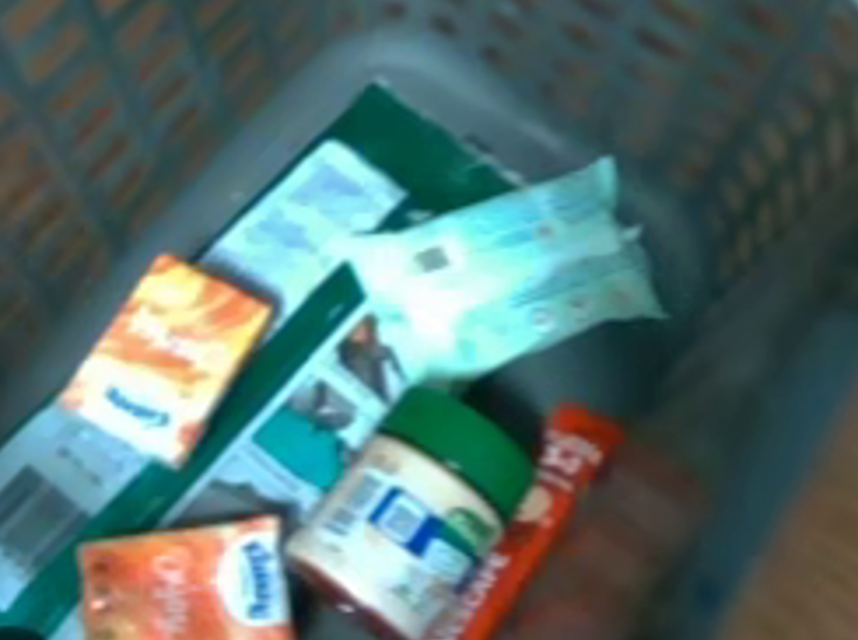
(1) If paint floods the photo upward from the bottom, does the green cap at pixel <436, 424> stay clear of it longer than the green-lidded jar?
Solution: yes
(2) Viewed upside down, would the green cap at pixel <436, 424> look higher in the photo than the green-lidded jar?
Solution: no
